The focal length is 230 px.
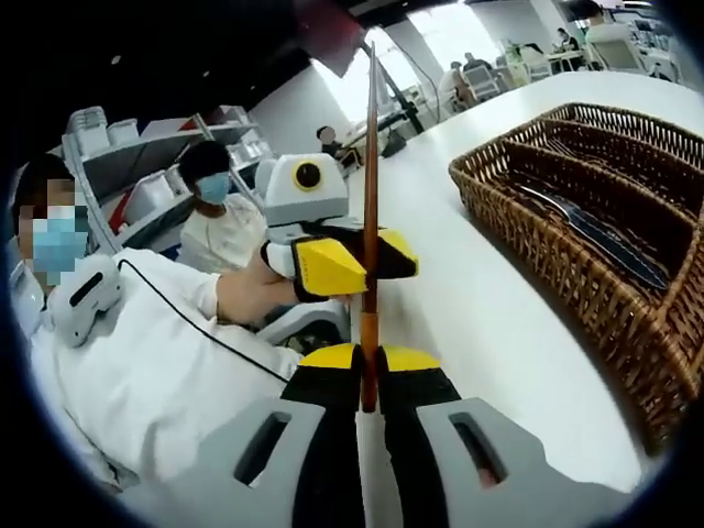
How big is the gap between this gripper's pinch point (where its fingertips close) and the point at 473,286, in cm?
8.6

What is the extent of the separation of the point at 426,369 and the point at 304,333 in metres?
0.42

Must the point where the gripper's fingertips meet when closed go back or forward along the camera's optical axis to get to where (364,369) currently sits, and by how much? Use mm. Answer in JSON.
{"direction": "back", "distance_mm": 25}

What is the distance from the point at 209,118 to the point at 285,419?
400.6 centimetres

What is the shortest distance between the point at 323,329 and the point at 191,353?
0.28 metres

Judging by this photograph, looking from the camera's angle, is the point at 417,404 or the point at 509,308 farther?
the point at 509,308

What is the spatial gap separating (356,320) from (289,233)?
0.10 metres

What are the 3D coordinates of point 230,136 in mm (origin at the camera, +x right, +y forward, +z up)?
(-1772, 2448, 1420)

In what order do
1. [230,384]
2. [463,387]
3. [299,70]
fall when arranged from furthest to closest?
[299,70]
[230,384]
[463,387]

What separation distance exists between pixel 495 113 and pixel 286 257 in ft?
2.14

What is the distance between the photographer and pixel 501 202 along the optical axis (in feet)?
0.47

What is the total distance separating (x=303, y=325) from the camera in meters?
0.44

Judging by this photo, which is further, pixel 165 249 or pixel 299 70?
pixel 299 70

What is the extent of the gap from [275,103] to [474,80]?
342.9 centimetres

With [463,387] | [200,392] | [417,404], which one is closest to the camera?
[417,404]

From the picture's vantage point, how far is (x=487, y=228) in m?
0.20

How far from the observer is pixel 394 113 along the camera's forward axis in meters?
0.80

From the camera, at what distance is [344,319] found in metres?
0.42

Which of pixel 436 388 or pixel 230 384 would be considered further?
pixel 230 384

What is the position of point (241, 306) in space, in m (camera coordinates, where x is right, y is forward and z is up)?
(-0.201, 0.331, -0.099)

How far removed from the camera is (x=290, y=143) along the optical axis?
144.01 inches

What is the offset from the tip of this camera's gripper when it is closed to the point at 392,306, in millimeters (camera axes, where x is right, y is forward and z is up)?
(12, 75, 1)

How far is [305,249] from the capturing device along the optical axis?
12.2cm

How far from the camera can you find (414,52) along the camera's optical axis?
3.07m

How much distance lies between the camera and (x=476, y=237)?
205 mm

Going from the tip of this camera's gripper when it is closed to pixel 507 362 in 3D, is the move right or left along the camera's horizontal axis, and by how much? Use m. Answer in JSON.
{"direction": "right", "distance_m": 0.072}

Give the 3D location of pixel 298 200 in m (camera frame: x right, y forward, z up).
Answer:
(-0.056, 0.189, 0.038)
